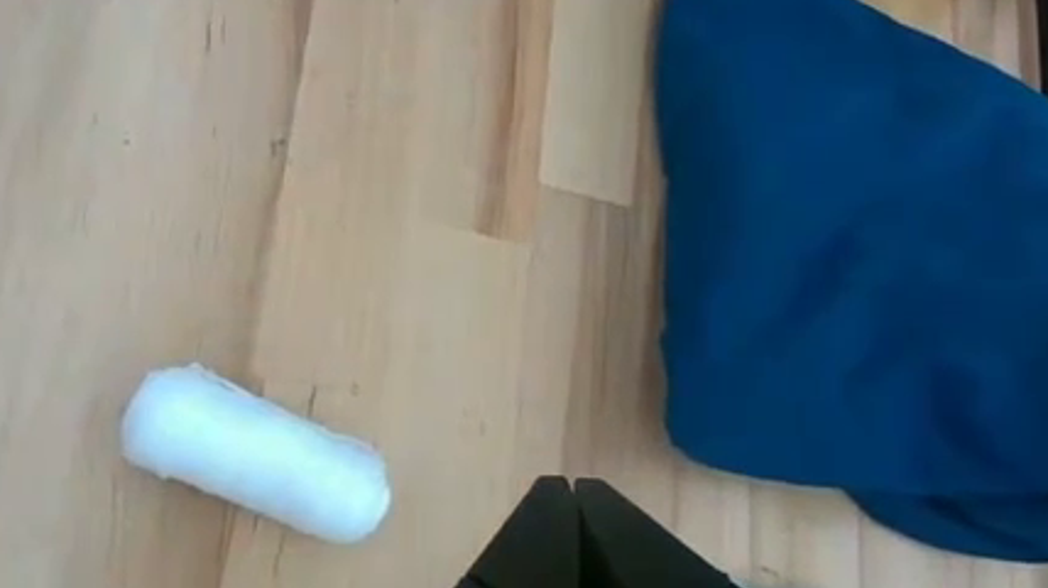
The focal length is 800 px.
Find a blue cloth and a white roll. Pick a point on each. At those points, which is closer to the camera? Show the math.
Blue cloth: pixel (931, 295), depth ≈ 28.8 cm
White roll: pixel (258, 456), depth ≈ 22.7 cm
Compare the depths: 22.7 < 28.8
Closer: white roll
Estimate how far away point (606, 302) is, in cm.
30.5
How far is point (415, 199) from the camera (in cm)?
28.3
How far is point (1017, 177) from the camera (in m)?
0.311
